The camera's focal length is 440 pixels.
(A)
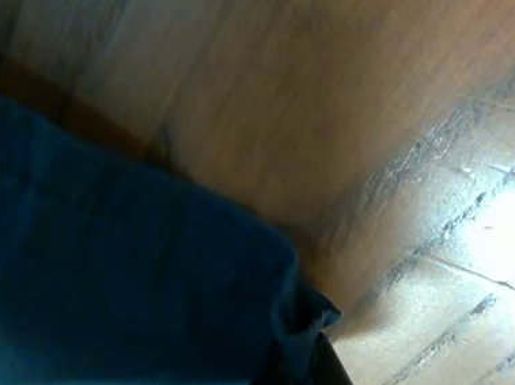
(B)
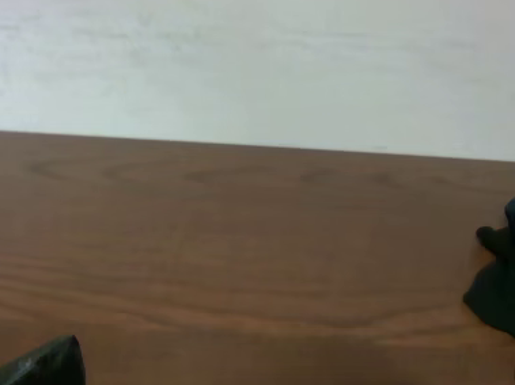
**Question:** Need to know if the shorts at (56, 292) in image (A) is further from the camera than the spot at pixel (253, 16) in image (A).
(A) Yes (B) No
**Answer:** A

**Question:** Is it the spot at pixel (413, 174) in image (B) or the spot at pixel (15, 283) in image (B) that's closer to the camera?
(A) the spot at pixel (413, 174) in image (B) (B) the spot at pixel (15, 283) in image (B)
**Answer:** B

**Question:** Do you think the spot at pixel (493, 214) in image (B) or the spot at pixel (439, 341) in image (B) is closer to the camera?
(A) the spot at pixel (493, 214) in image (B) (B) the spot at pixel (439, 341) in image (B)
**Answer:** B

